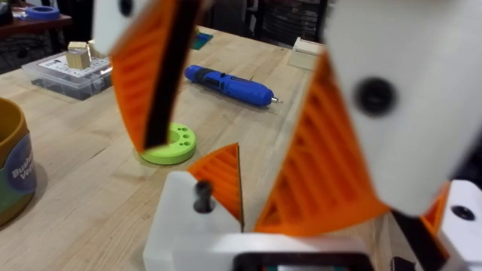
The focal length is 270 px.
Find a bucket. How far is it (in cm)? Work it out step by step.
Location: (13, 169)
Opposite edges: (18, 106), (18, 214)
Size in pixels = 214 - 106 = 108 px
True size ≈ 11.6 cm
Depth = focal length × true size / size in pixels = 270 × 11.6 / 108 = 29.0 cm
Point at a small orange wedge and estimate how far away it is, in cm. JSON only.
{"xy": [219, 181], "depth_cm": 18.1}
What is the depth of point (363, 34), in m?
0.08
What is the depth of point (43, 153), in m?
0.38
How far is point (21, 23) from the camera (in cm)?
115.6
